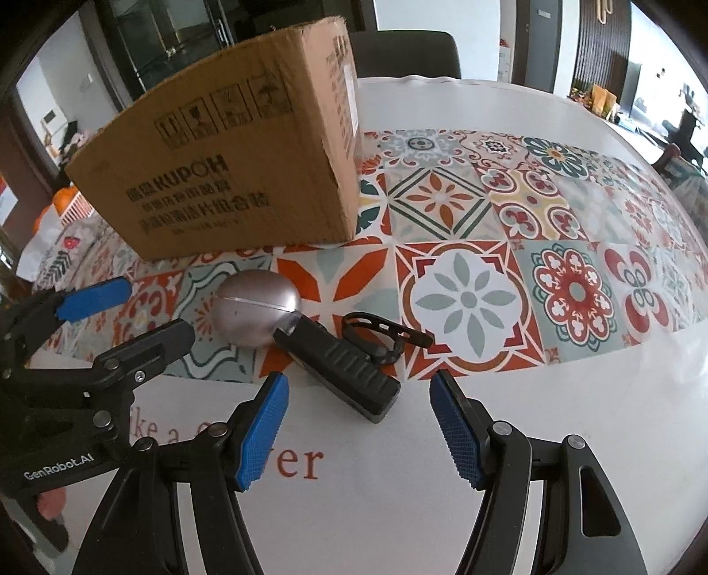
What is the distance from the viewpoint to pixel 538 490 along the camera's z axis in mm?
102

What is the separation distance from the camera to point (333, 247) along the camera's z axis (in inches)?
7.90

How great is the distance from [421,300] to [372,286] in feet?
0.110

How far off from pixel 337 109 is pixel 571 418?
22.9 centimetres

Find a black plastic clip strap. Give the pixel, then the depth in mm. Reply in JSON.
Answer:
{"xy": [380, 334], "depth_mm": 161}

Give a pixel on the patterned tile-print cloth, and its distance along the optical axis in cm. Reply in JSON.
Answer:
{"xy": [464, 213], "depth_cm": 20.1}

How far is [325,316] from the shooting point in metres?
0.174

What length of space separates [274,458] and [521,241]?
9.01 inches

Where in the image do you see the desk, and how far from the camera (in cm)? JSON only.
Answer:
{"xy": [552, 397], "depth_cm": 12.6}

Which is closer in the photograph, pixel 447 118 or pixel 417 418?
pixel 417 418

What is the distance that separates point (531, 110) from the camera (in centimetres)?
31.7

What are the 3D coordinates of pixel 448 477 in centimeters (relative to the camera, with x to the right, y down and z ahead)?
(4.8, 9.1, 11.8)

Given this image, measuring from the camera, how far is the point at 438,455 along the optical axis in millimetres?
125

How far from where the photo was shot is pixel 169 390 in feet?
0.529

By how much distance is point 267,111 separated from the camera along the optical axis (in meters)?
0.102

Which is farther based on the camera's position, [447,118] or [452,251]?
[447,118]

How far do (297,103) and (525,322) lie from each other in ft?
0.590

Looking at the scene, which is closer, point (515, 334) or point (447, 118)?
point (515, 334)

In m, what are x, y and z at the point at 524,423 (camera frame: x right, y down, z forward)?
(0.095, 0.068, 0.124)

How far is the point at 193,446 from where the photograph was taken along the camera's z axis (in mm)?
63
